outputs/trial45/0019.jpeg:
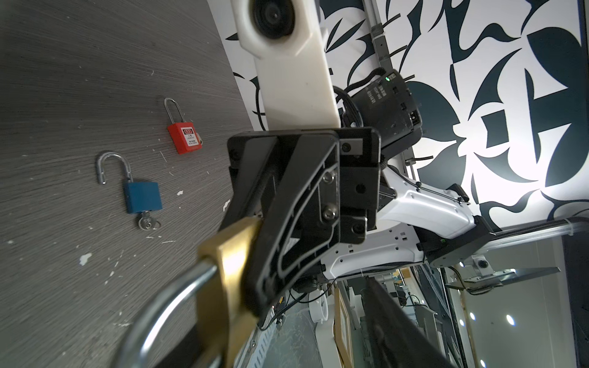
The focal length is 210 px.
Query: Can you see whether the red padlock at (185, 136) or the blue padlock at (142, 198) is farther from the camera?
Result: The red padlock sits farther back.
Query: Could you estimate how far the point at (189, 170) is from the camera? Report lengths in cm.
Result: 35.5 cm from the camera.
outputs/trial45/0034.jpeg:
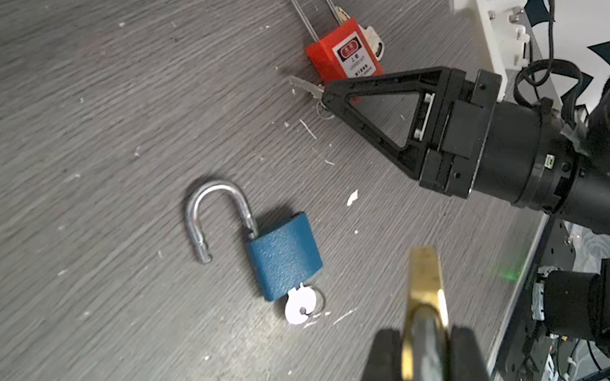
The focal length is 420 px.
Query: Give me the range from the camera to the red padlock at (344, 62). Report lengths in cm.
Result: Close to 27.8 cm.
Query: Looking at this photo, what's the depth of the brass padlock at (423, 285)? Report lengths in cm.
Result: I'd say 9.3 cm.
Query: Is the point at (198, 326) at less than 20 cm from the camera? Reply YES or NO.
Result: NO.
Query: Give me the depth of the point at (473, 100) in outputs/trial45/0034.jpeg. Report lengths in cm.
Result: It's about 20.4 cm away.
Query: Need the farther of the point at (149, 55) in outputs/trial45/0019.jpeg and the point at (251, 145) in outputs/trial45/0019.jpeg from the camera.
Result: The point at (149, 55) in outputs/trial45/0019.jpeg is further.
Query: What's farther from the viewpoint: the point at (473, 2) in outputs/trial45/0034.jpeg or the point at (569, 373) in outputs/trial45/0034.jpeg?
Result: The point at (569, 373) in outputs/trial45/0034.jpeg lies farther out.
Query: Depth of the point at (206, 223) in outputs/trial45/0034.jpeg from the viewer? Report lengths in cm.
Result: 25.0 cm, roughly.
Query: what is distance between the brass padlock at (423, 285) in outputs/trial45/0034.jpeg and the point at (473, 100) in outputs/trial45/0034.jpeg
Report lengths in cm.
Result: Best guess: 14.3 cm.
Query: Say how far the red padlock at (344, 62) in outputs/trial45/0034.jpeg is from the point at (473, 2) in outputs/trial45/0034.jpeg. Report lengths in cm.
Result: Just about 9.4 cm.
